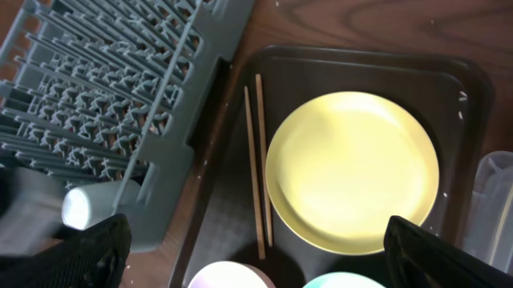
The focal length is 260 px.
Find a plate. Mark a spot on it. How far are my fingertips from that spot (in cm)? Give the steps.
Where the fingertips would meet: pixel (253, 238), depth ≈ 9.5 cm
Plate: pixel (351, 165), depth ≈ 31.1 cm
Forward = object depth - fingertip depth = 31.1 - 9.5 = 21.6 cm
Right of the fingertips ≈ 11.7 cm
Down from the fingertips ≈ -0.8 cm
Total distance = √(forward² + right² + down²) = √(21.6² + 11.7² + (-0.8)²) = 24.6 cm
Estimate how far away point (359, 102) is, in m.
0.318
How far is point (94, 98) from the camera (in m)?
0.504
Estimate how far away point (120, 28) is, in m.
0.476
